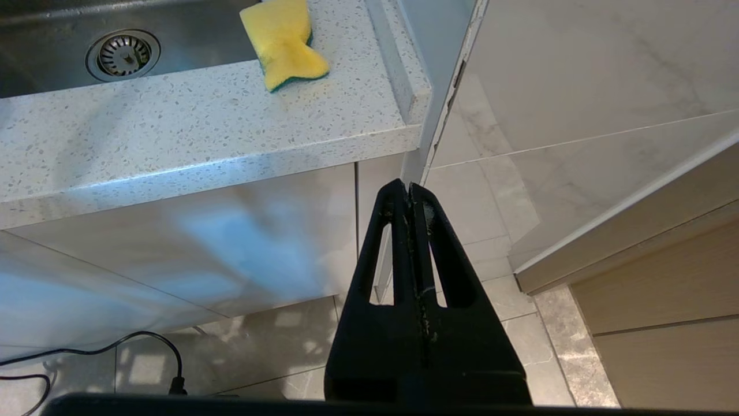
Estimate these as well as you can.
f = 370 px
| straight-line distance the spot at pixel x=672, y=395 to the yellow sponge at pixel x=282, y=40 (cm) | 115.6 |
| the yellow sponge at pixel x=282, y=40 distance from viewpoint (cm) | 31.2 |
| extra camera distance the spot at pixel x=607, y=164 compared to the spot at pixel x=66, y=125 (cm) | 13.5 |
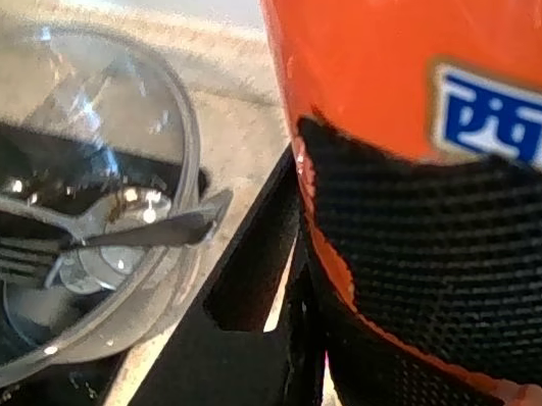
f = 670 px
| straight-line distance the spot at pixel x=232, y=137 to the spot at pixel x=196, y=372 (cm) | 33.5 |
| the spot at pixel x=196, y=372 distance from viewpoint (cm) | 8.5 |
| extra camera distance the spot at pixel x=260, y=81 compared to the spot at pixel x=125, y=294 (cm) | 8.3 |
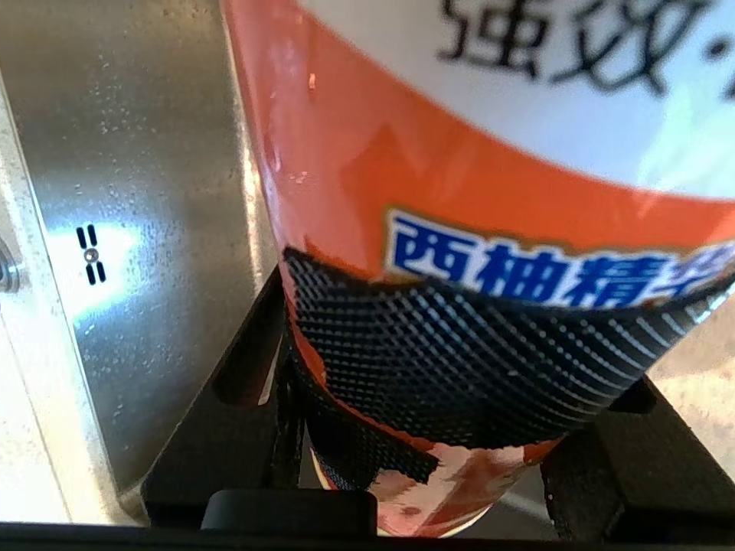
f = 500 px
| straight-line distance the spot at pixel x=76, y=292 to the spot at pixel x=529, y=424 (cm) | 41.8 |
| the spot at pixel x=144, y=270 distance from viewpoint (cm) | 44.3 |
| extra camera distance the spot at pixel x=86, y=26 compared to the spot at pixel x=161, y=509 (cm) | 29.5 |
